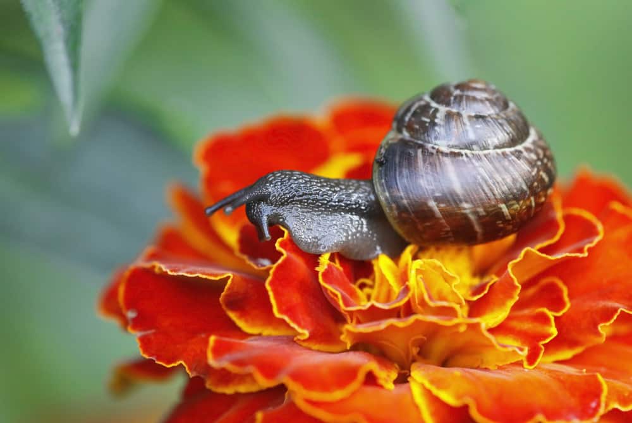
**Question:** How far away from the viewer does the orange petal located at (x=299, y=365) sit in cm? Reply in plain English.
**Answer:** Depth: 10.7 centimetres.

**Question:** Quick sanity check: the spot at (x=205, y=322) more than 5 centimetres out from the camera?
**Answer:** Yes.

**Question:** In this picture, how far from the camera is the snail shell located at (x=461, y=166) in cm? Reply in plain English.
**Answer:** 11.9 centimetres from the camera.

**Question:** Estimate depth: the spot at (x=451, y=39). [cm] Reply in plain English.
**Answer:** It's 15.3 centimetres away.

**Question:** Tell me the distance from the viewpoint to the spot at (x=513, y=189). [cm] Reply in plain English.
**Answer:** 11.9 centimetres.

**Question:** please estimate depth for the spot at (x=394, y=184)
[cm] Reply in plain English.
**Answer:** The spot at (x=394, y=184) sits about 12.0 centimetres away.

